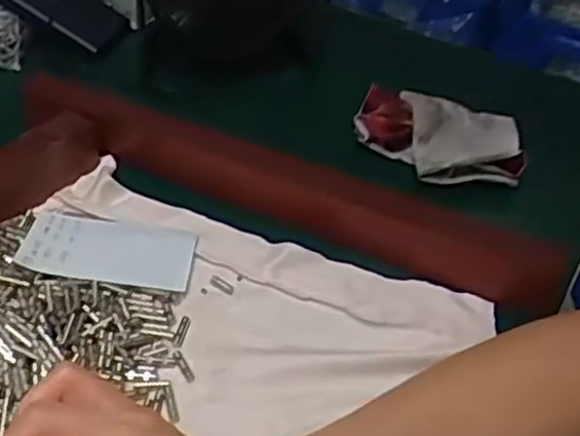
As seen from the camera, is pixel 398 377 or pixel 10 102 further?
pixel 10 102

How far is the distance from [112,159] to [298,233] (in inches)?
5.66

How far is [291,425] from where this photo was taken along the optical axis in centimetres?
38.1

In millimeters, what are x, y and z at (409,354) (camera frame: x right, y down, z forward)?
(65, 75, 404)

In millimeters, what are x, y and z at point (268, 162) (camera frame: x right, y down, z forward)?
(-14, -35, 460)

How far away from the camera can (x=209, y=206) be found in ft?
1.608

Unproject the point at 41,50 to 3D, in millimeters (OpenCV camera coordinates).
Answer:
(-210, -141, 609)

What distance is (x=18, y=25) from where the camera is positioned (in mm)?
615

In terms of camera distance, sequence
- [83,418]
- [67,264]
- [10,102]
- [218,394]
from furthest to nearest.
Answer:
1. [10,102]
2. [67,264]
3. [218,394]
4. [83,418]

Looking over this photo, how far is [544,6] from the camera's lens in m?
1.165

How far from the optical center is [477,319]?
1.409ft

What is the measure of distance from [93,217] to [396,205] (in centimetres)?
19.6

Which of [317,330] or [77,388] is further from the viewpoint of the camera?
[317,330]

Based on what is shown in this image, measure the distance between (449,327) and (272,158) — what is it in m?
0.149

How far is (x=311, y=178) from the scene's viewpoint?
456mm

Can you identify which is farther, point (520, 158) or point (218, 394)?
point (520, 158)

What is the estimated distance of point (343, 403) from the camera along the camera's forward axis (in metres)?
0.386

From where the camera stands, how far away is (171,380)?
39.4 cm

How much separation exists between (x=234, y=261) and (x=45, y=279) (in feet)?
0.376

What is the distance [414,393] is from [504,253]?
4.79 inches

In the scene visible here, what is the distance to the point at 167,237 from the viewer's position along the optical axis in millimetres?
467

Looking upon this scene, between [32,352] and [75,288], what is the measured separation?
49 mm

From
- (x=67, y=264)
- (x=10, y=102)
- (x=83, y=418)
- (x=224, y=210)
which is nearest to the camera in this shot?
(x=83, y=418)
